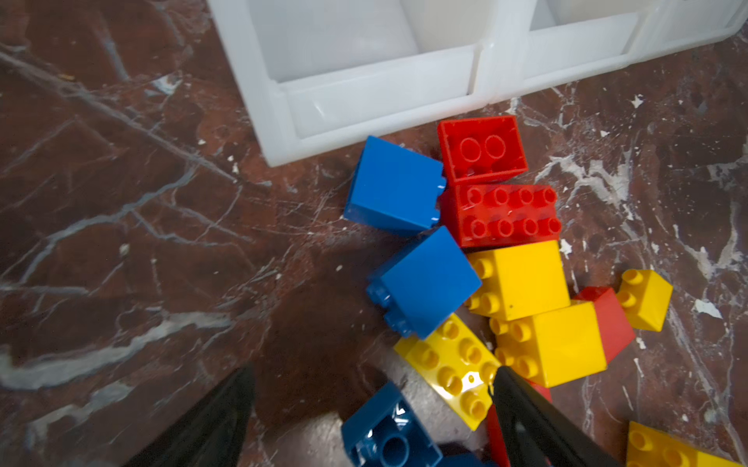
Input: Work out how far left or right the yellow plate near [449, 366] is from the claw.
Output: Close to 38 mm to the right.
Input: Is the blue lego near [388, 434] less than 25 mm from where the fingers end? True or false?
Output: false
Input: At what distance from the camera does the yellow plate near [449, 366] appear?
Output: I'd estimate 128 mm.
